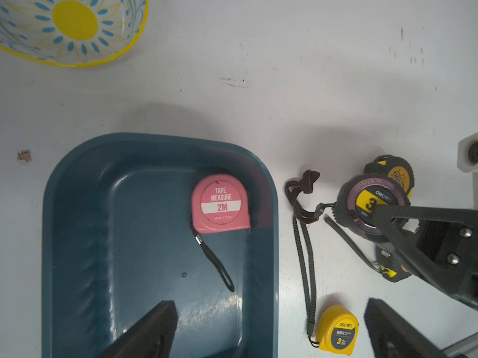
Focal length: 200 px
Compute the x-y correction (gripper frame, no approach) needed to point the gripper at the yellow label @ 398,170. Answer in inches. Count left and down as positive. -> -8.2, 0.9
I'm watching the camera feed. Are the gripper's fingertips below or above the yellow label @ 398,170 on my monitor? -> Below
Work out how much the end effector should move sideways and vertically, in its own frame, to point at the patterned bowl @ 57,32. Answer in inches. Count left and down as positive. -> 6.7, -4.8
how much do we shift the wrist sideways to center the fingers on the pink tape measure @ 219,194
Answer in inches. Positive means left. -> 1.6
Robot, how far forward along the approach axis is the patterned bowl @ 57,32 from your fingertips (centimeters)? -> 14.7
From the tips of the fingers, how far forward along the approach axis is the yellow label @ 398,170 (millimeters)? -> 215
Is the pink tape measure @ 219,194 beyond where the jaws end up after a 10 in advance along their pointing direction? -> No
